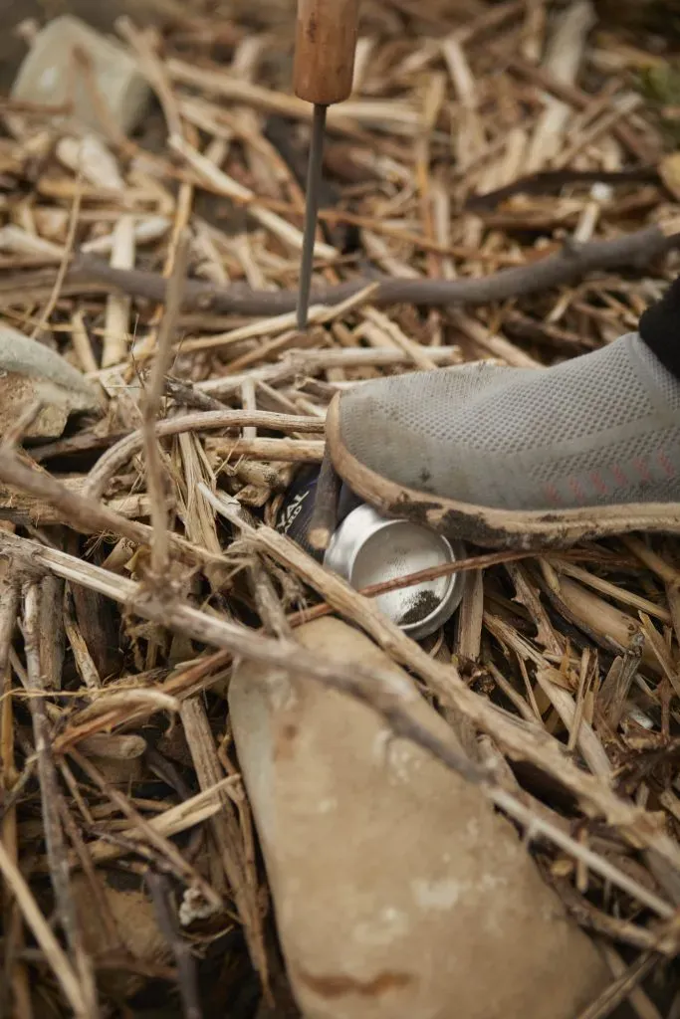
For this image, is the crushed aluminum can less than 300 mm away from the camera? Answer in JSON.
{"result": false}
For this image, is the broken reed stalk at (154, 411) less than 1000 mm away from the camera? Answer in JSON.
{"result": true}
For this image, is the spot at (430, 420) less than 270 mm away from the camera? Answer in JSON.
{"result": false}
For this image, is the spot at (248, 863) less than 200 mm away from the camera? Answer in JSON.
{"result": false}
